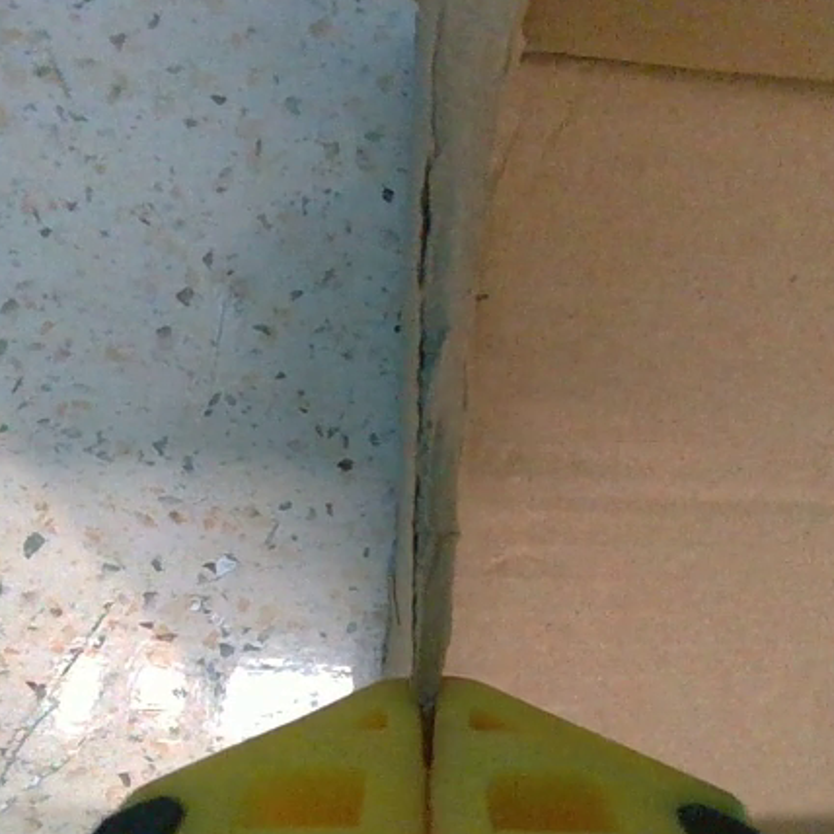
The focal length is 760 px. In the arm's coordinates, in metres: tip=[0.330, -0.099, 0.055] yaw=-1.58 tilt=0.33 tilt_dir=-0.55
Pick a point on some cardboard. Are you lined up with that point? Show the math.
Cardboard: pixel (737, 474)
Spot straight below the gripper: (387, 589)
Gap right in the picture ~ 0.066 m
Gap up in the picture ~ 0.019 m
Picture right, in the arm's axes = (cos(yaw), sin(yaw)) = (cos(-1.58), sin(-1.58)) = (-0.009, -1.000)
Picture up, in the arm's axes = (-sin(yaw), cos(yaw)) = (1.000, -0.009)
Move = gap right * picture right + gap up * picture up = 0.066 * (-0.009, -1.000) + 0.019 * (1.000, -0.009) = (0.018, -0.066) m
New position = tip + move = (0.330, -0.099) + (0.018, -0.066) = (0.348, -0.165) m
Distance to move = sqrt(0.018**2 + (-0.066)**2) = 0.068 m
Lined up (within 0.02 m)? 0.068 >= 0.02, so no
